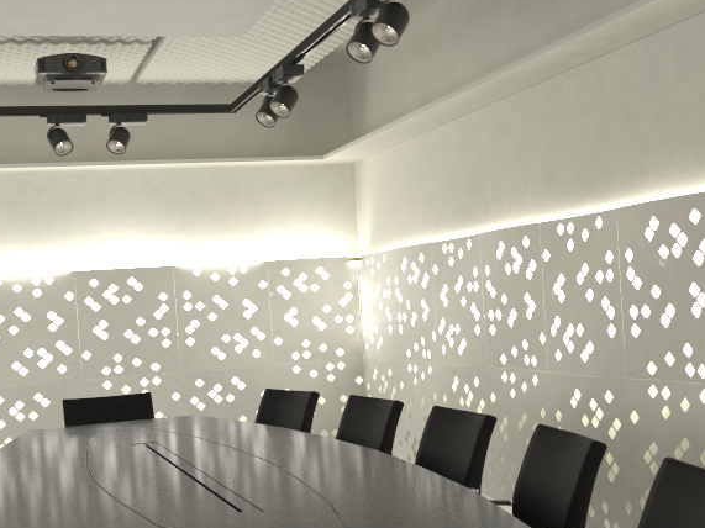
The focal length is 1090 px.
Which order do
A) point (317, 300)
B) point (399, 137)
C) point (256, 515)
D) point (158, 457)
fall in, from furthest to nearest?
point (317, 300), point (399, 137), point (158, 457), point (256, 515)

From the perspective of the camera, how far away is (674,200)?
3.87 m

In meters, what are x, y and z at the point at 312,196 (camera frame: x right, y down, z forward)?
(-0.26, -0.43, 7.13)

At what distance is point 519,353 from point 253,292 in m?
2.25

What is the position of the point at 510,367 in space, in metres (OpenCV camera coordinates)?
(0.74, 0.49, 5.16)

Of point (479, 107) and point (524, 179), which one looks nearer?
point (524, 179)

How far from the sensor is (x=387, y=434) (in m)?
3.88

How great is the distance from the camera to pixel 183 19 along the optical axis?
3.90 metres

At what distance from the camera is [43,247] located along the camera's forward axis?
6552 mm

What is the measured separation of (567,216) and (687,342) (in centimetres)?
100

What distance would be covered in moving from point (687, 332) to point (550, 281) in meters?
0.94

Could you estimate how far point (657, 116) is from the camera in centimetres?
410

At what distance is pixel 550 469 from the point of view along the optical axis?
9.25 feet

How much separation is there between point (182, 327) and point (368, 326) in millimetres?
1168

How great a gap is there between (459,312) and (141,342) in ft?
6.83

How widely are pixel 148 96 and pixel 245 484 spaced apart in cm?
438

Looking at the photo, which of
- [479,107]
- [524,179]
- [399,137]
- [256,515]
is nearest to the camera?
[256,515]

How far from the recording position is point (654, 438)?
160 inches

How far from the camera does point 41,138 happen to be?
6.59 meters

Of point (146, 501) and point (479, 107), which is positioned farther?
point (479, 107)

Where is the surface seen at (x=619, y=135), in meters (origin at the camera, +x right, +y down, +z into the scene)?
(1.03, -0.50, 4.34)

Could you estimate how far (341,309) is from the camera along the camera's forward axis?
701 cm

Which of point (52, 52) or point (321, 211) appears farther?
point (321, 211)
